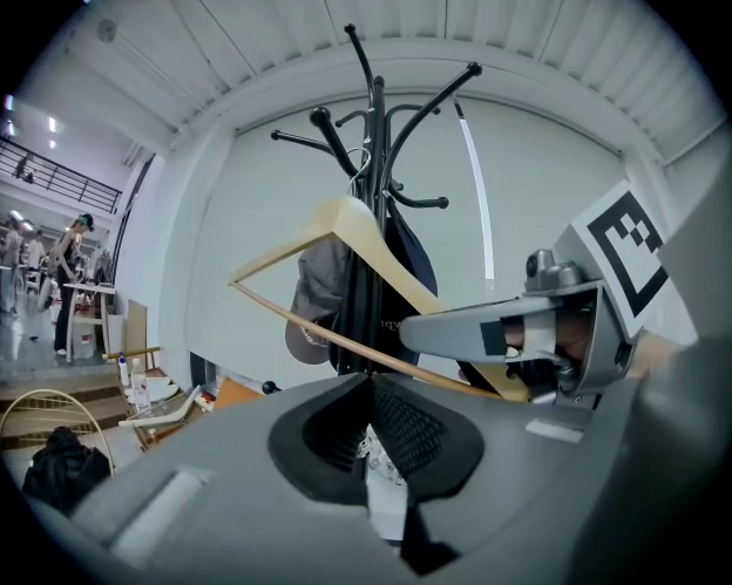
[request] Find the depth of the grey cap @ (316, 313).
Options: 257 millimetres | 418 millimetres | 679 millimetres
[reply] 257 millimetres
[request] How far away from the viewer does the surface at (258, 369) sit?
Options: 786 millimetres | 1217 millimetres
[reply] 786 millimetres
[request] Compare the depth of the surface at (330, 215) and the surface at (465, 136); which is closer to the camera?
Options: the surface at (330, 215) | the surface at (465, 136)
[reply] the surface at (330, 215)
